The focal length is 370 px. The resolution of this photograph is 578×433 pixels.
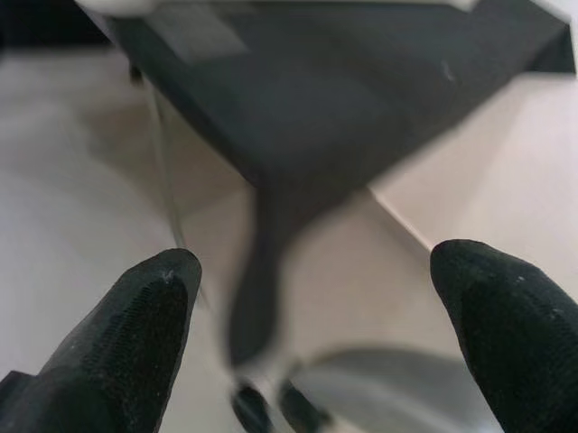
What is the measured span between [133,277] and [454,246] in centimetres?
7.5

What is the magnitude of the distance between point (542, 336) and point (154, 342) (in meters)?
0.070

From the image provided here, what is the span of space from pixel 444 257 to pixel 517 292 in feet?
0.082

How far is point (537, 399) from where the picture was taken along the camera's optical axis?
6.1 cm

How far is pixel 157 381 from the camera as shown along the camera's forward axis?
0.241ft

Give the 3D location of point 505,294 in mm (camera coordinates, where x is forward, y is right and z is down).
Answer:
(70, 41, 15)

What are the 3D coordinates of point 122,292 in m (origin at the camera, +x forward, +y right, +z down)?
(0.070, -0.032, 0.014)

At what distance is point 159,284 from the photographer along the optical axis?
75 millimetres

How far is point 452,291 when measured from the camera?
0.087 m

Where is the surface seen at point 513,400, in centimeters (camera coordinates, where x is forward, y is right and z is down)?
(6.7, 4.1, 3.4)

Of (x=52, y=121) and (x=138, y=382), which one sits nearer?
(x=138, y=382)

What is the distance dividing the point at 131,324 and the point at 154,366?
0.011 meters

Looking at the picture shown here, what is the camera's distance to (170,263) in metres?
0.081

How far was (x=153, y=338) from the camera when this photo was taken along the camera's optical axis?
7.2 cm

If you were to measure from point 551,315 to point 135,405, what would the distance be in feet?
0.243

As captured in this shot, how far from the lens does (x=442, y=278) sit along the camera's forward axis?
0.305ft

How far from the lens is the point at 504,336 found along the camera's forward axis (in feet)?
0.227

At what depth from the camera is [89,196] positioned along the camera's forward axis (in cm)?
83.4
